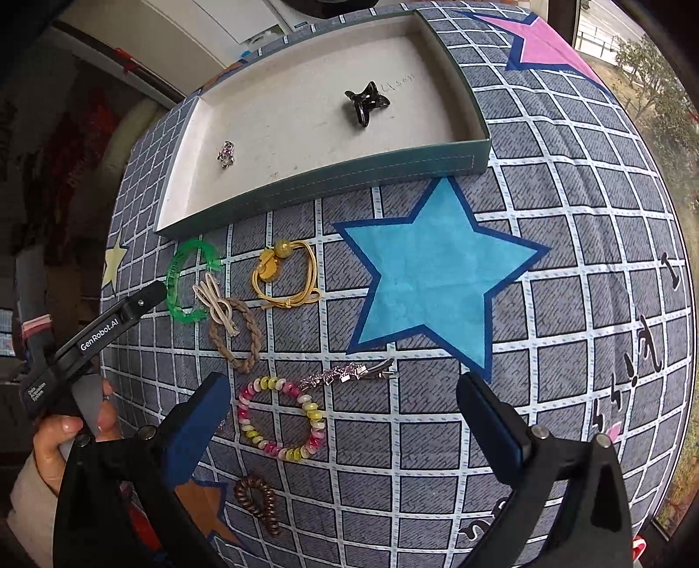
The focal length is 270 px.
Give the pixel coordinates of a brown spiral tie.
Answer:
(258, 498)

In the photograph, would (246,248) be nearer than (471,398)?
No

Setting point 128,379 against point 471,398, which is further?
point 128,379

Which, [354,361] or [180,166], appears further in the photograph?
[180,166]

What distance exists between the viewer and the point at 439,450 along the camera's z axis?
0.447 ft

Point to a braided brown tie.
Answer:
[236,338]

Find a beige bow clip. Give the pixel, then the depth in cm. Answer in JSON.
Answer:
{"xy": [216, 301], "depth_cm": 19.8}

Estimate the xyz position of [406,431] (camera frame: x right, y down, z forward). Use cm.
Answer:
(3.9, 8.1, 14.6)

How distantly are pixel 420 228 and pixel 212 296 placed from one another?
0.535ft

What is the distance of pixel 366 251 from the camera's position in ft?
0.552

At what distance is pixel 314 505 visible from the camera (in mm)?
160

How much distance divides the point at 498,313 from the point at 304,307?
0.123 meters

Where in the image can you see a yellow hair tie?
[286,275]

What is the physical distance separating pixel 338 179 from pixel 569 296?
16.2 centimetres

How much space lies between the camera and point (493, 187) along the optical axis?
0.142m

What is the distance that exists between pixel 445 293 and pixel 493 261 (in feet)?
0.116

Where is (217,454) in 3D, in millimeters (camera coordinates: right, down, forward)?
(-114, 143, 197)

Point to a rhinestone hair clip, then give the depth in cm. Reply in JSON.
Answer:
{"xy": [344, 373], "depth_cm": 16.4}

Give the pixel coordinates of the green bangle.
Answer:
(174, 272)

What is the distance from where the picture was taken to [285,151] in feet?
0.655

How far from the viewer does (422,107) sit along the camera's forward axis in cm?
16.0

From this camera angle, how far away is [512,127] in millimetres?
136

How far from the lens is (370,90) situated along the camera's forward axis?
0.514 ft
